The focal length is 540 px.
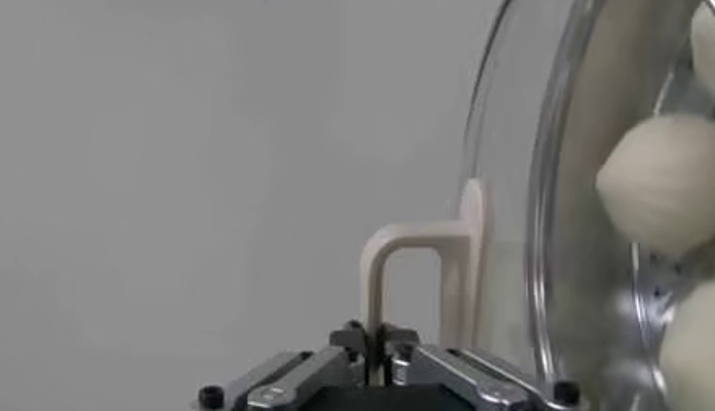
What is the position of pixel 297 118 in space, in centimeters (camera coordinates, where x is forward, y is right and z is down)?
(57.4, -6.5, -9.3)

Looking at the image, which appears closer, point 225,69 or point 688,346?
point 688,346

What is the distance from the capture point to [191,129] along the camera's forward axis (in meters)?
0.573

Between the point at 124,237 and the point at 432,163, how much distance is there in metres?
0.349

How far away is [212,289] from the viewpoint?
595 millimetres

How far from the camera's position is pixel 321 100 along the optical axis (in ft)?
1.879

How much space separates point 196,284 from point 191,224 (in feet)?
0.224

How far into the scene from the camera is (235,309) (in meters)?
0.599

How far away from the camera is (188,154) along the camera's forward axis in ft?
1.891

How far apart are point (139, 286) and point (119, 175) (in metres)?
0.125

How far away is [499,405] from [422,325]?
1.518 feet

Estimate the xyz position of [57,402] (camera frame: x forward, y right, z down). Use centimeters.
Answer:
(61.0, -35.1, 22.9)

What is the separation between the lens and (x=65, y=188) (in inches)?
22.86

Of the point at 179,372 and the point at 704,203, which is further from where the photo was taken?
the point at 179,372

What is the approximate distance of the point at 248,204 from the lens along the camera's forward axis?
58.4 cm

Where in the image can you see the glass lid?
[543, 216]

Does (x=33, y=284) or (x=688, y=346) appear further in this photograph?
(x=33, y=284)

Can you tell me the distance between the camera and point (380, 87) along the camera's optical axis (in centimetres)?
57.3
